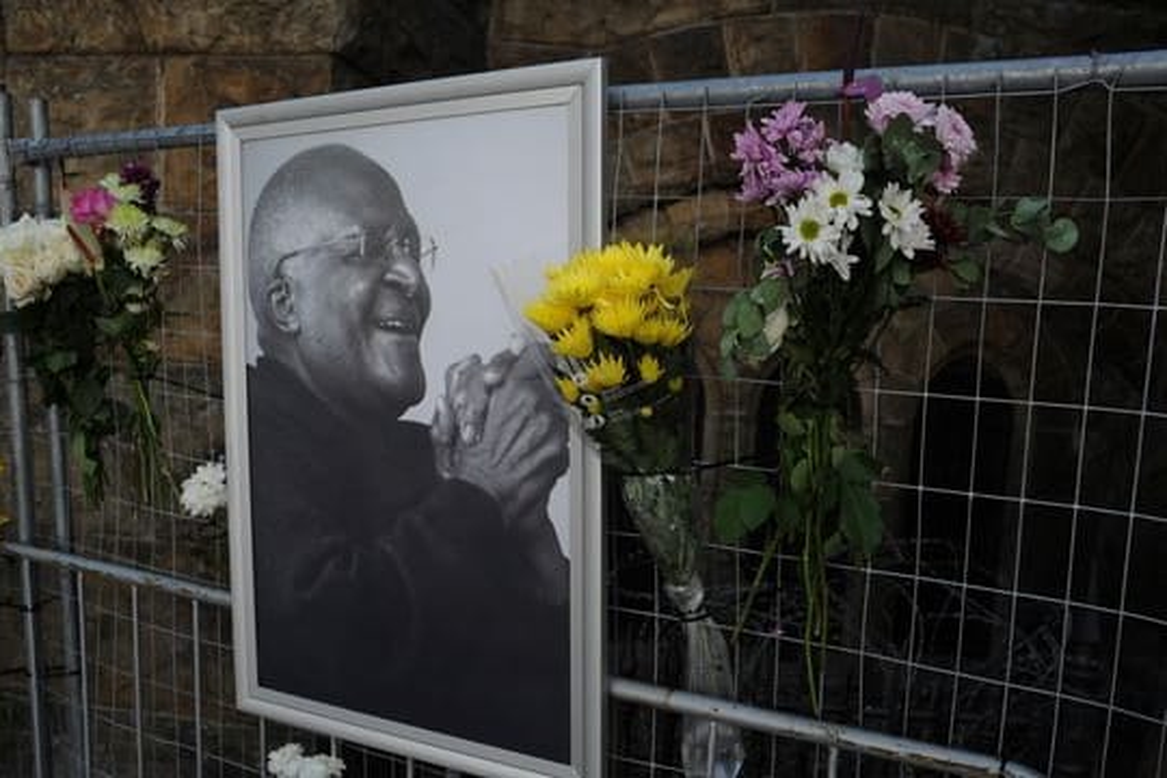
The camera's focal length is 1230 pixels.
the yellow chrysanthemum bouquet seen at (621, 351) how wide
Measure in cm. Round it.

About 13 cm

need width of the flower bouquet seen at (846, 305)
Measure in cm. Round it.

About 29 cm

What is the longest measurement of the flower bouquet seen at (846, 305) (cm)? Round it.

About 56 cm

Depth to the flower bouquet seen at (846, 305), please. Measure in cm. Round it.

About 110 cm

